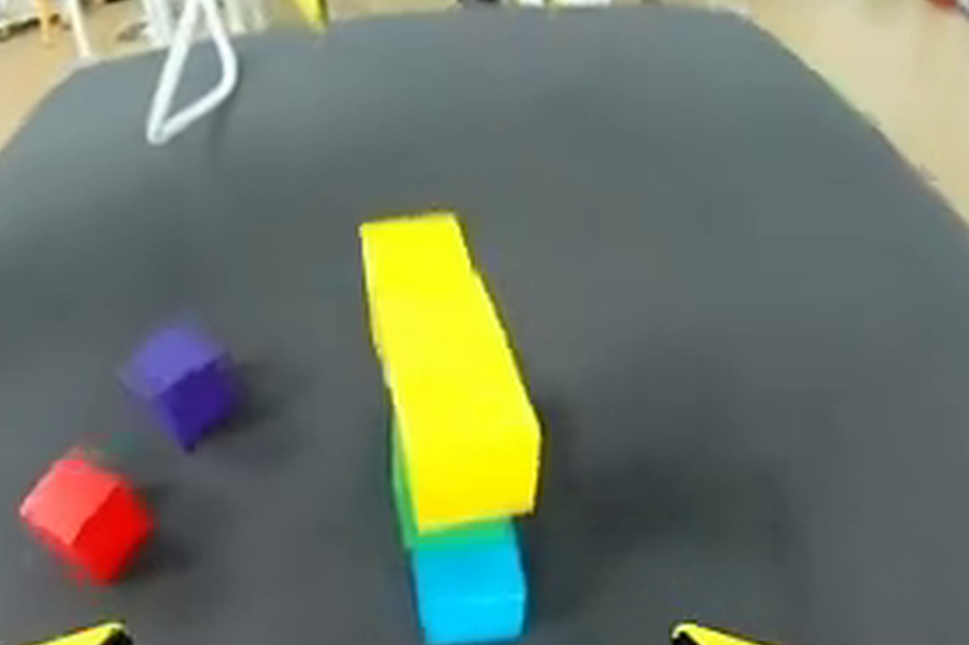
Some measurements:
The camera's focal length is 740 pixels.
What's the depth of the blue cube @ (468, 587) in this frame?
0.20 metres.
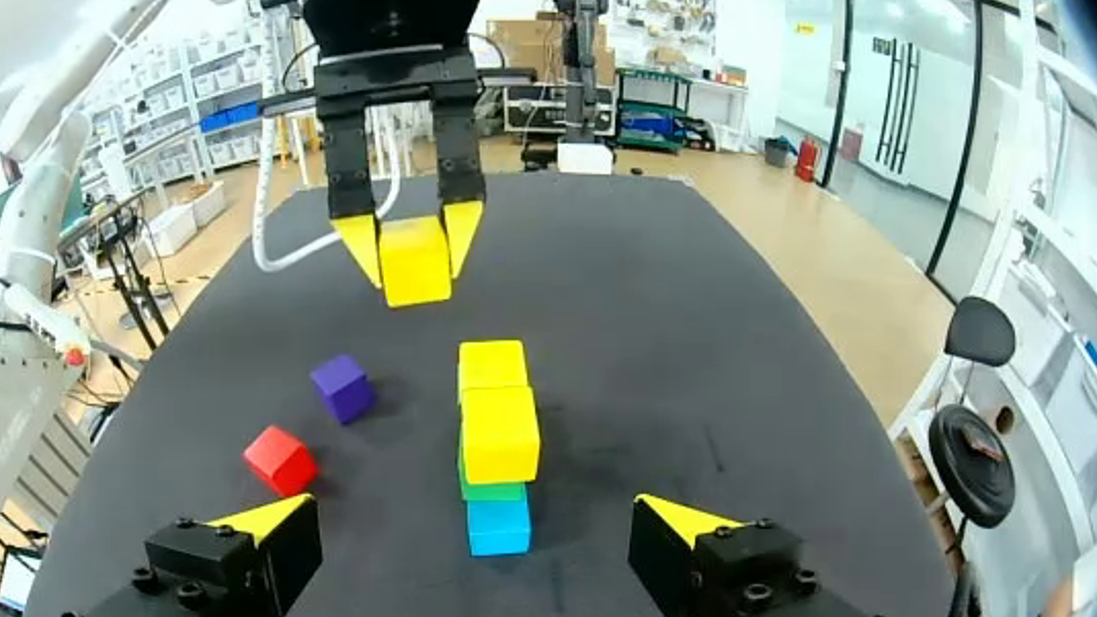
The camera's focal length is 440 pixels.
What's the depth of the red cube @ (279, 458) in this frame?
0.23 metres.
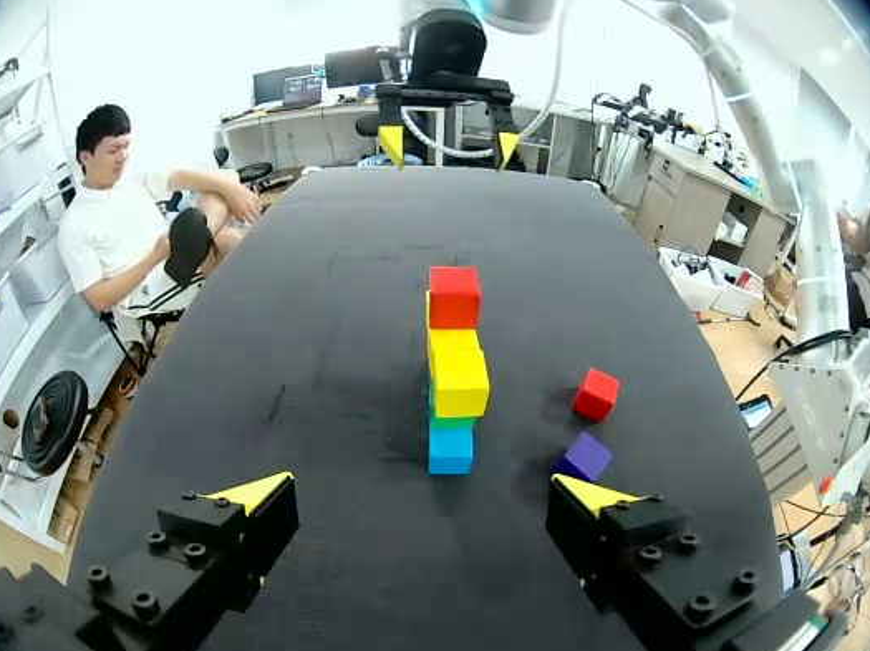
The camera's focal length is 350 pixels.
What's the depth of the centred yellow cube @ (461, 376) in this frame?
0.20 metres.
